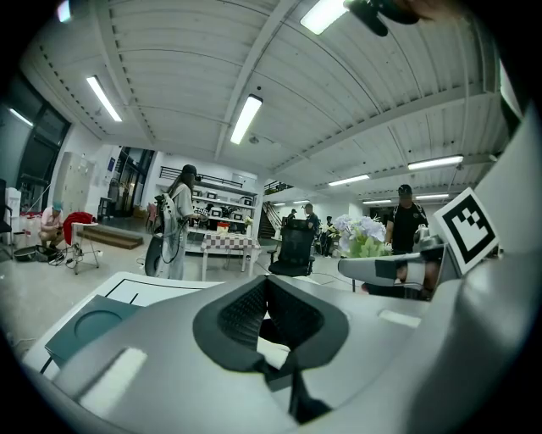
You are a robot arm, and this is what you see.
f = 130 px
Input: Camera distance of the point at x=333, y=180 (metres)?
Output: 4.31 m.
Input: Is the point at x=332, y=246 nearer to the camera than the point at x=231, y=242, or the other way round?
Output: The point at x=231, y=242.
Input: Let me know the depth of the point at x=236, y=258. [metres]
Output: 3.32 m.
